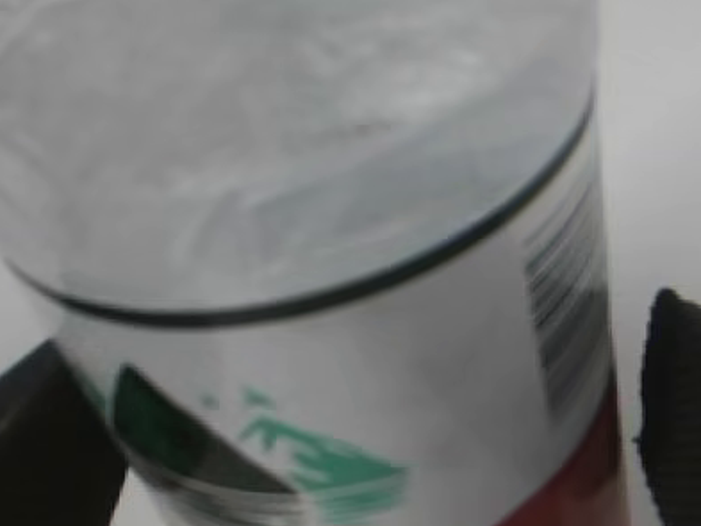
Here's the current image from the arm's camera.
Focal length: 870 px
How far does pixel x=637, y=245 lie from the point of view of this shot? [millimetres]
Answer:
Approximately 232 millimetres.
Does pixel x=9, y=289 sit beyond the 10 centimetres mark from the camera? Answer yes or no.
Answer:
yes
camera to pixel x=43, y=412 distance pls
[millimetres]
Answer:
About 97 millimetres from the camera.
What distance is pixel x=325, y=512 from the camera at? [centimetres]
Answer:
Depth: 8.2 centimetres.
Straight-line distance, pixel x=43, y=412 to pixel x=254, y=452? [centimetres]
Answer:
Best guess: 3.0 centimetres.
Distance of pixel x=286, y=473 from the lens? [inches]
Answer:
The camera is 3.1 inches from pixel x=286, y=473.
